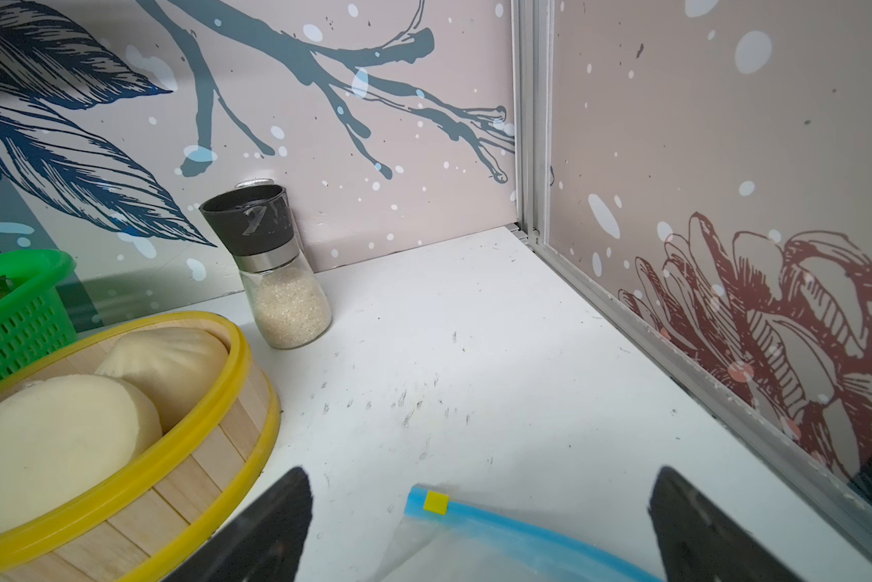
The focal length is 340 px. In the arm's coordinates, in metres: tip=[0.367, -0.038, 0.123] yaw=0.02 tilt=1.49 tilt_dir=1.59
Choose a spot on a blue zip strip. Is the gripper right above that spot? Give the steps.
Blue zip strip: at (464, 511)
Spot straight below the gripper: below the image
Gap right in the image: about -0.014 m
Gap up in the image: about 0.048 m
Image right, in the arm's axes = (cos(yaw), sin(yaw)) = (cos(0.02), sin(0.02)) = (1.000, 0.020)
Image up, in the arm's axes = (-sin(yaw), cos(yaw)) = (-0.020, 1.000)
Move = gap right * image right + gap up * image up = -0.014 * (1.000, 0.020) + 0.048 * (-0.020, 1.000) = (-0.015, 0.048) m
Target = tip + move = (0.367, -0.038) + (-0.015, 0.048) = (0.352, 0.010) m
Length of the move = sqrt((-0.015)^2 + 0.048^2) = 0.050 m
Lined up (within 0.02 m)? 0.050 >= 0.02, so no
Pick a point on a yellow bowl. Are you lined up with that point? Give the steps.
Yellow bowl: at (114, 539)
Spot straight below the gripper: below the image
Gap right in the image: about -0.178 m
Gap up in the image: about 0.026 m
Image right, in the arm's axes = (cos(yaw), sin(yaw)) = (cos(0.02), sin(0.02)) = (1.000, 0.020)
Image up, in the arm's axes = (-sin(yaw), cos(yaw)) = (-0.020, 1.000)
Move = gap right * image right + gap up * image up = -0.178 * (1.000, 0.020) + 0.026 * (-0.020, 1.000) = (-0.179, 0.022) m
Target = tip + move = (0.367, -0.038) + (-0.179, 0.022) = (0.188, -0.016) m
Length of the move = sqrt((-0.179)^2 + 0.022^2) = 0.180 m
Lined up (within 0.02 m)? 0.180 >= 0.02, so no
